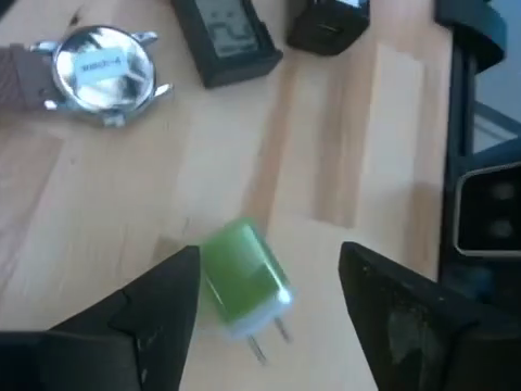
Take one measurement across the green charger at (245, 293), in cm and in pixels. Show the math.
True size ≈ 2.4 cm
Edges: (219, 310), (283, 271)
Size in the image = sqrt((283 - 219)^2 + (310 - 271)^2) = 75 px
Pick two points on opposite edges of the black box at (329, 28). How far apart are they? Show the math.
True size ≈ 3.3 cm
Edges: (291, 28), (366, 28)
Size in the image = 366 - 291 = 75 px
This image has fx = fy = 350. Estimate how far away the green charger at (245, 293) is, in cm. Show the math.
Depth = focal length * true size / size in the image = 350 * 2.4 / 75 = 11.2 cm
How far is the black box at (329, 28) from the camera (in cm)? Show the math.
Depth = focal length * true size / size in the image = 350 * 3.3 / 75 = 15.4 cm
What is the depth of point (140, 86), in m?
0.135
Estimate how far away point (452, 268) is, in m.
0.177
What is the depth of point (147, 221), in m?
0.135
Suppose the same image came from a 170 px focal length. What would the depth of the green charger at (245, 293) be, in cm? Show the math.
Depth = focal length * true size / size in the image = 170 * 2.4 / 75 = 5.4 cm
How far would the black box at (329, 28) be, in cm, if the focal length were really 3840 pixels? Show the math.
Depth = focal length * true size / size in the image = 3840 * 3.3 / 75 = 169.0 cm
